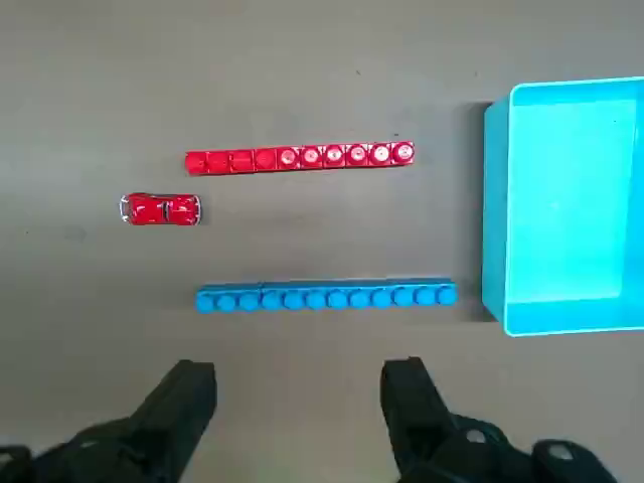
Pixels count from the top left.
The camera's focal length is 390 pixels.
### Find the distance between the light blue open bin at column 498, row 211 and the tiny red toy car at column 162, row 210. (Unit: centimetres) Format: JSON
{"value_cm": 47.2}

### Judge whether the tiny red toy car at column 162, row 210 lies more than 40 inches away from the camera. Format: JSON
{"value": false}

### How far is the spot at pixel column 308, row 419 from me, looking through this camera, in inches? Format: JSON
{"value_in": 25.3}

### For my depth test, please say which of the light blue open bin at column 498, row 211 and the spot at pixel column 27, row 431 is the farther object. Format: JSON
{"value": "spot at pixel column 27, row 431"}

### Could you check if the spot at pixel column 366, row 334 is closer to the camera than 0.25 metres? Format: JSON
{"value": false}

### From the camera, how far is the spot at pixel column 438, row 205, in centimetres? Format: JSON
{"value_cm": 58.4}

